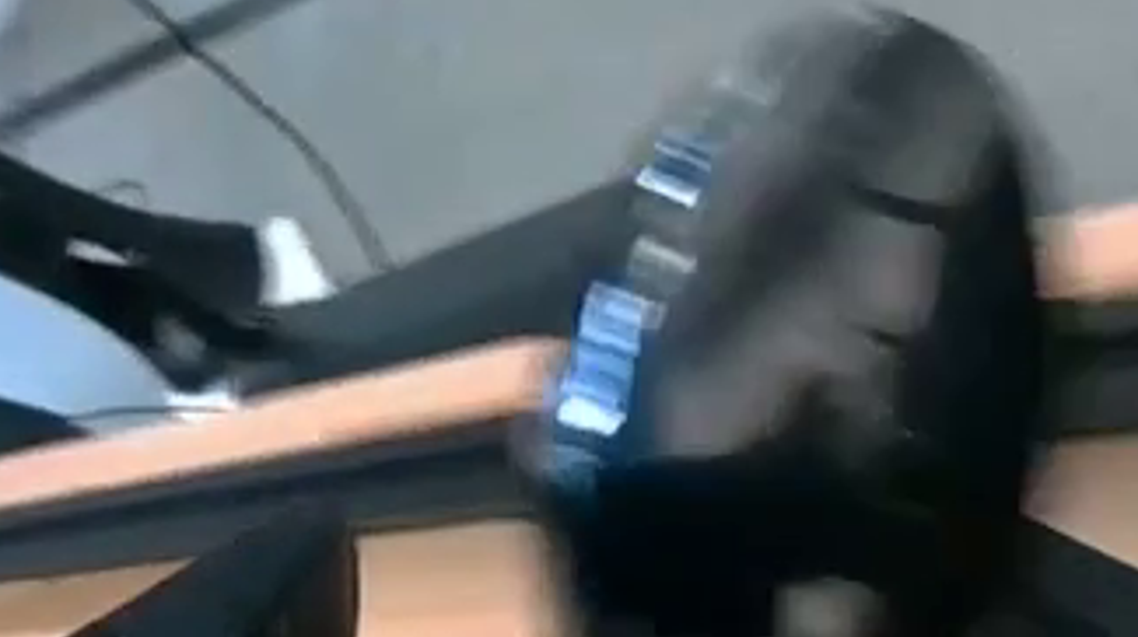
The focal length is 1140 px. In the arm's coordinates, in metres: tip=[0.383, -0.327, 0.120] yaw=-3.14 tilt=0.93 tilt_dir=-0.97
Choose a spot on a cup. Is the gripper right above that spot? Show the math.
Cup: at (803, 509)
Where the gripper would land: (644, 515)
Error right in the image ≈ 0.019 m
Error up in the image ≈ -0.003 m
Image right, in the arm's axes = (cos(yaw), sin(yaw)) = (cos(-3.14), sin(-3.14)) = (-1.000, -0.002)
Image up, in the arm's axes = (-sin(yaw), cos(yaw)) = (0.002, -1.000)
Move = error right · image right + error up · image up = 0.019 · (-1.000, -0.002) + (-0.003) · (0.002, -1.000) = (-0.019, 0.003) m
New position = tip + move = (0.383, -0.327) + (-0.019, 0.003) = (0.364, -0.324) m
Length of the move = √((-0.019)² + 0.003²) = 0.019 m
Lined up (within 0.02 m)? 0.019 < 0.02, so yes
